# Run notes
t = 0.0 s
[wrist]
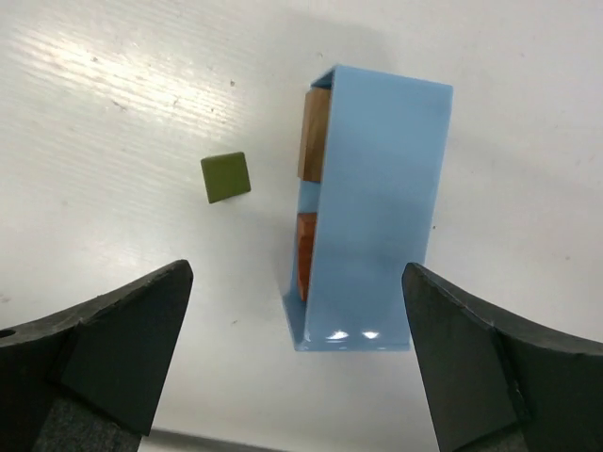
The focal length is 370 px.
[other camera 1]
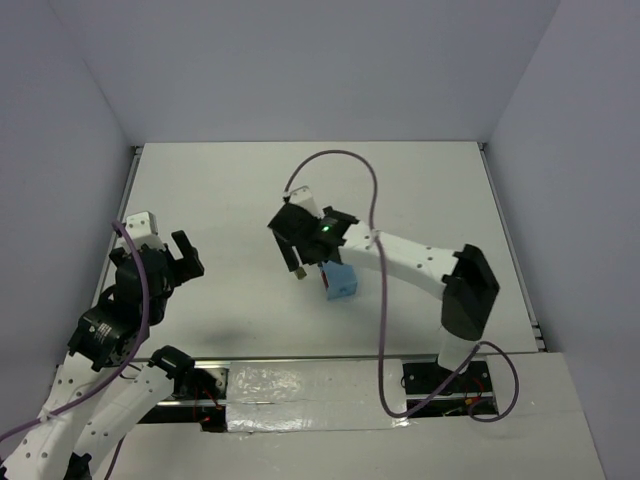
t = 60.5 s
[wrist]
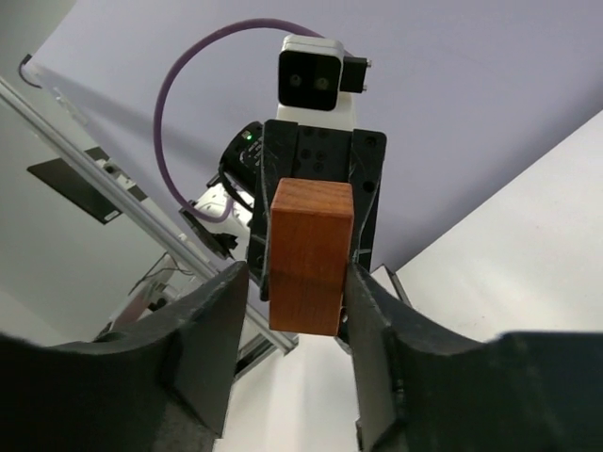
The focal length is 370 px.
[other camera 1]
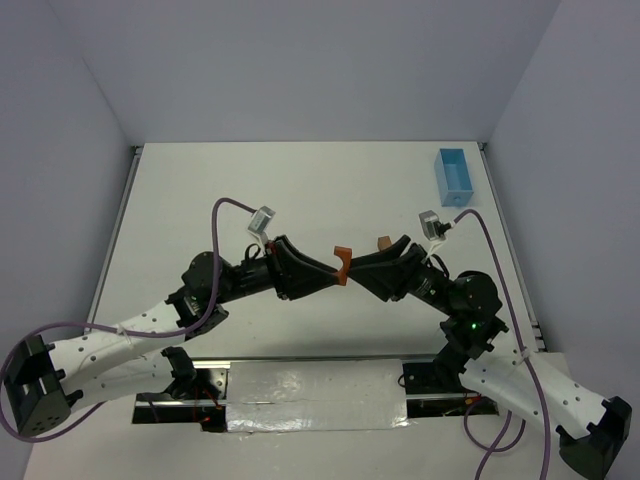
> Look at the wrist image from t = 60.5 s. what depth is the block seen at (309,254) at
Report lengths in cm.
About 14.4cm
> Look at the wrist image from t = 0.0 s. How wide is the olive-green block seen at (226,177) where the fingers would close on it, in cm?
About 3.1cm
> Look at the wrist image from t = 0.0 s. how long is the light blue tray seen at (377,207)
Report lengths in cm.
About 15.8cm
